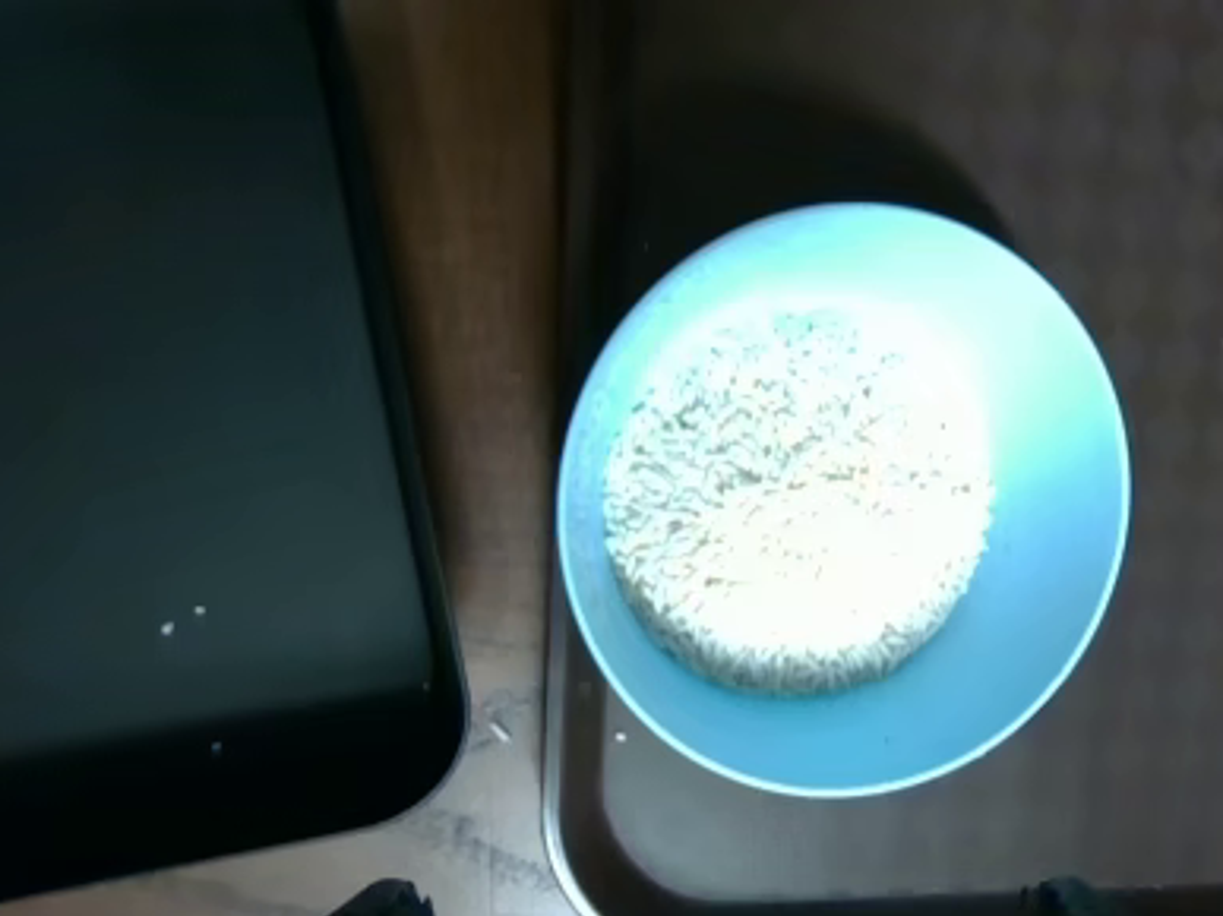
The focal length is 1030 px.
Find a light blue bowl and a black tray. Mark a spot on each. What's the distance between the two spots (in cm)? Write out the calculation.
Light blue bowl: pixel (883, 737), depth ≈ 23.5 cm
Black tray: pixel (1177, 143), depth ≈ 25.8 cm
Gap in the image plane ≈ 16.6 cm
Depth gap = 25.8 − 23.5 = 2.3 cm
Straight-line distance = √(gap in the image plane² + depth gap²) = √(16.6² + 2.3²) = 16.8 cm
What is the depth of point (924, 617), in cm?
25.4
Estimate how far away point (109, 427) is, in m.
0.223
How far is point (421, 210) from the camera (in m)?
0.229
